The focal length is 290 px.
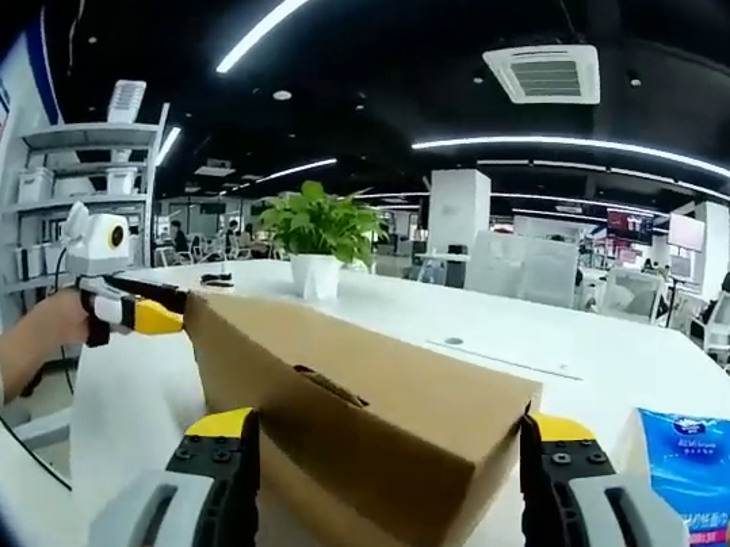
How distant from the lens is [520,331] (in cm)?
58.1

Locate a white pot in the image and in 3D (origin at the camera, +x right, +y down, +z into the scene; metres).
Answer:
(316, 278), at (-0.138, 0.013, 0.801)

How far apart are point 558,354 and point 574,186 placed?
588.3 cm

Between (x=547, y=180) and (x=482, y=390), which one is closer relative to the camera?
(x=482, y=390)

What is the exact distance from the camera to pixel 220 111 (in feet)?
10.061

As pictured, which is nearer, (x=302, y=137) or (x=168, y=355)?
(x=168, y=355)

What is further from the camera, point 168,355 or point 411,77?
point 411,77

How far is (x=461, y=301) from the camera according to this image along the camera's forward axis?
2.898 feet

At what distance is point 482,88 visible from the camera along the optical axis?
2.384m

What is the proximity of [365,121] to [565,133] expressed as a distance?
109.30 inches

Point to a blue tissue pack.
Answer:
[710,481]

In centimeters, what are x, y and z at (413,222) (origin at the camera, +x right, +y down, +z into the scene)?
(99.9, -105.3, 577.2)

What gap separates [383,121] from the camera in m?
3.573

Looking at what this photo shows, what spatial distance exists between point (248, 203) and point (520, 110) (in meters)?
5.482

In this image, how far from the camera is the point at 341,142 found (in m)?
4.415

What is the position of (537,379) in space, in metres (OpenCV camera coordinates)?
(0.255, 0.157, 0.347)

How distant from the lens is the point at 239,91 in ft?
8.743

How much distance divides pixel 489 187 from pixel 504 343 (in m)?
6.137

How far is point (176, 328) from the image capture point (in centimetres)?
19.7
